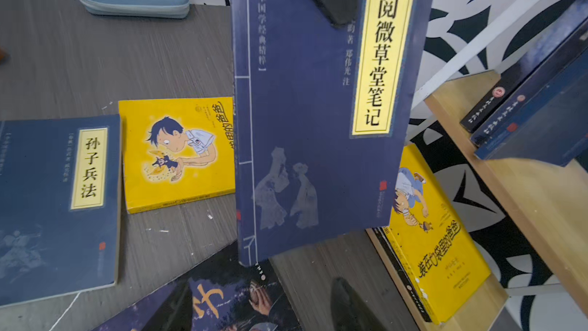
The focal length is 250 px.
Would pushing the yellow book located at [178, 133] toward the navy book located at [38, 245] send it rightward in this image?

no

In the camera's view, shifting the gripper which way, left or right, would narrow the sideways gap to the navy book located at [38, 245]?

left

Which side of the yellow book located at [178, 133] do I put my fingers on to slide it farther from the gripper, left or right, in the camera view?

right

